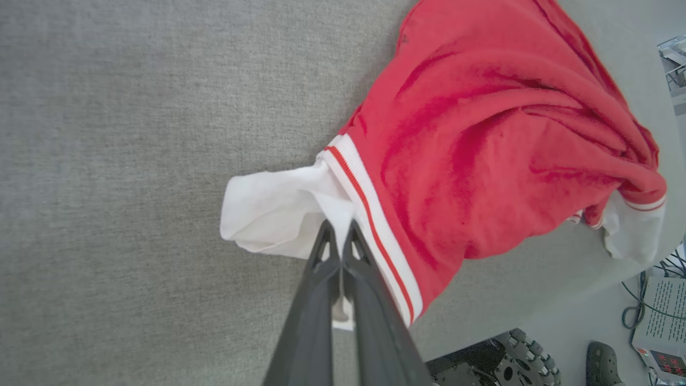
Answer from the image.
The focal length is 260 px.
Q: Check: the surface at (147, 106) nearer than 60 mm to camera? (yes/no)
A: No.
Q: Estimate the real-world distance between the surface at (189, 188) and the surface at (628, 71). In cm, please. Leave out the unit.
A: 47
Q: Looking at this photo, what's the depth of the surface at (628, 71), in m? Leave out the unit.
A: 0.30
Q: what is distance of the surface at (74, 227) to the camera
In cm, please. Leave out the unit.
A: 11
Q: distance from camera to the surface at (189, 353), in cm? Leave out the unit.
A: 13
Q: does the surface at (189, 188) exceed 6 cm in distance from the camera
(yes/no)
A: Yes.
